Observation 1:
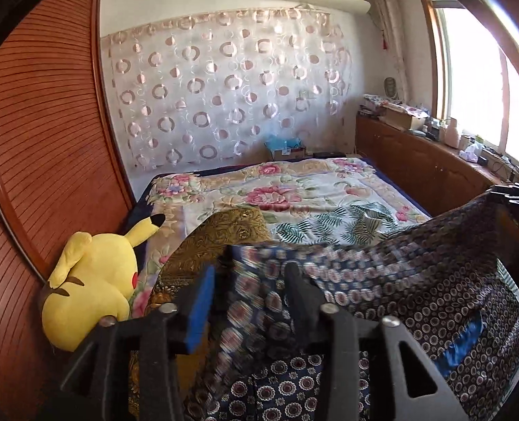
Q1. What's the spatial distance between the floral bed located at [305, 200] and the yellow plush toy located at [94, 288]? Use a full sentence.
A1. Going straight from the floral bed located at [305, 200] to the yellow plush toy located at [94, 288] covers 88.9 cm.

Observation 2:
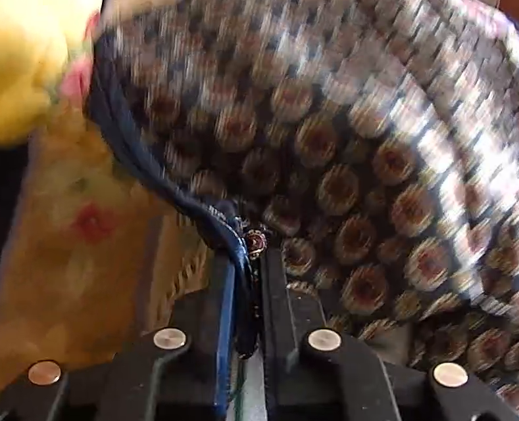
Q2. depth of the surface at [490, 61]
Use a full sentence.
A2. The estimated depth of the surface at [490, 61] from the camera is 26.8 cm.

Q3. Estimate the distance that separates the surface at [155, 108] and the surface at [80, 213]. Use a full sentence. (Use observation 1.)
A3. The direct distance between the surface at [155, 108] and the surface at [80, 213] works out to 133.0 cm.

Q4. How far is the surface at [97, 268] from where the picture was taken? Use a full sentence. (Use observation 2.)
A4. The range from the camera to the surface at [97, 268] is 36.8 cm.

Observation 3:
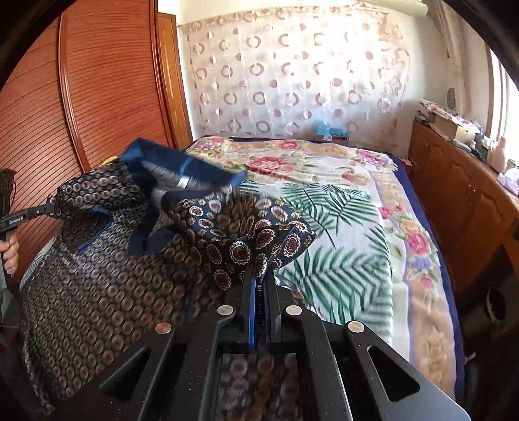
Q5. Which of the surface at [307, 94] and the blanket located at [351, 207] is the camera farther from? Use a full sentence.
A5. Seen from the camera, of the surface at [307, 94] and the blanket located at [351, 207] the further one is the surface at [307, 94].

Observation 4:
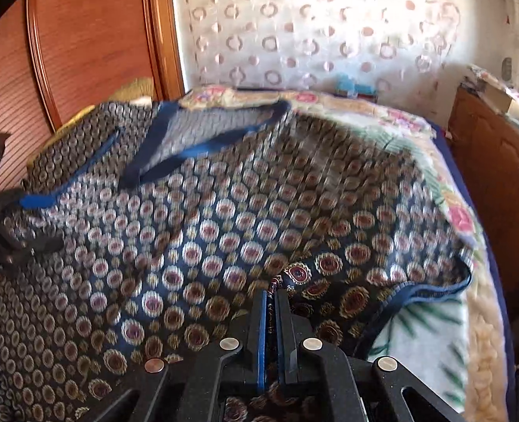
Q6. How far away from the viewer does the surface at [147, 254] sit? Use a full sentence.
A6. Relative to the camera, the surface at [147, 254] sits at a depth of 16.1 cm.

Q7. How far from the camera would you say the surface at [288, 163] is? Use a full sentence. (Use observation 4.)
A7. Measured from the camera, the surface at [288, 163] is 24.0 cm away.

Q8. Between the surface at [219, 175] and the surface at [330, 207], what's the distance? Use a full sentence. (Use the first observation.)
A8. Going straight from the surface at [219, 175] to the surface at [330, 207] covers 68.3 cm.

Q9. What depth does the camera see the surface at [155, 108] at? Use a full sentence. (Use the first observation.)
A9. The camera sees the surface at [155, 108] at a depth of 149.6 cm.

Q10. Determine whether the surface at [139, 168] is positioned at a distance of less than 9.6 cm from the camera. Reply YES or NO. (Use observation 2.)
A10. NO

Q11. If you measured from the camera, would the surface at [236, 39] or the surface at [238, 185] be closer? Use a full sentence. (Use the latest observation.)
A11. Comparing the surface at [236, 39] and the surface at [238, 185], the smaller distance from the camera belongs to the surface at [238, 185].

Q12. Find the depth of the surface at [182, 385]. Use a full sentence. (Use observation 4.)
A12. The surface at [182, 385] is at a depth of 5.7 cm.

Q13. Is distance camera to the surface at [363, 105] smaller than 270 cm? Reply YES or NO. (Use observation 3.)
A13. YES

